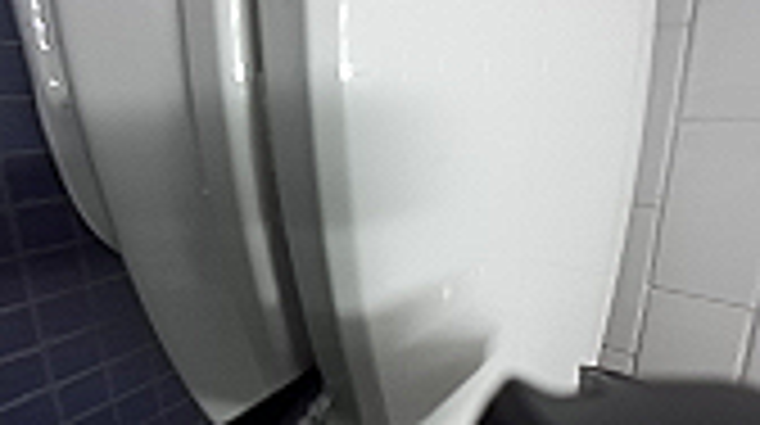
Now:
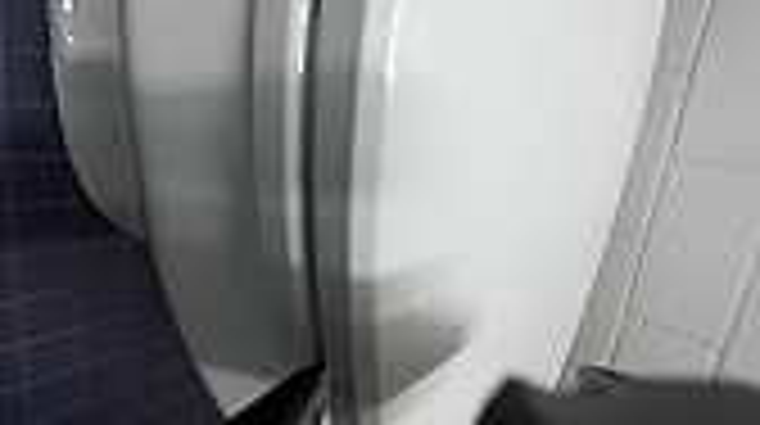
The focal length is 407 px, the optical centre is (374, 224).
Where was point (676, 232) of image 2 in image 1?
[693, 195]
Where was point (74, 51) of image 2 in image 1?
[56, 93]
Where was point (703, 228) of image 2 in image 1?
[722, 187]
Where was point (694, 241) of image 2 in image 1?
[714, 202]
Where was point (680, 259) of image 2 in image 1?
[701, 223]
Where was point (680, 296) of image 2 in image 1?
[705, 260]
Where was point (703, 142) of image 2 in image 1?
[712, 97]
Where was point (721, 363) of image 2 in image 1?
[757, 324]
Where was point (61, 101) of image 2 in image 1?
[52, 144]
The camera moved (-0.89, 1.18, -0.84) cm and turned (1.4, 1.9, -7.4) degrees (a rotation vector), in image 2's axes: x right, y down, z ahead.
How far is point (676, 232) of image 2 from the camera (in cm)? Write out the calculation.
In image 1: (693, 195)
Lens distortion: small
Without the rotation = (693, 195) rotated by (-1.4, -1.9, 7.4) degrees = (672, 245)
Parallax in y = 245 - 232 = 13 px
Pixels from centre = 245 - 224 = 21 px
Depth = (focal length * move down - pixels from centre * move ahead) / parallax = (407 * 1.18 - 21 * (-0.84)) / 13 = (480.26 - (-17.64)) / 13 = 497.9 / 13 = 38.3 cm
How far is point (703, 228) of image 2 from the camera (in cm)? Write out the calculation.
In image 1: (722, 187)
Lens distortion: small
Without the rotation = (722, 187) rotated by (-1.4, -1.9, 7.4) degrees = (700, 241)
Parallax in y = 241 - 228 = 13 px
Pixels from centre = 241 - 224 = 17 px
Depth = (focal length * move down - pixels from centre * move ahead) / parallax = (407 * 1.18 - 17 * (-0.84)) / 13 = (480.26 - (-14.28)) / 13 = 494.54 / 13 = 38.0 cm
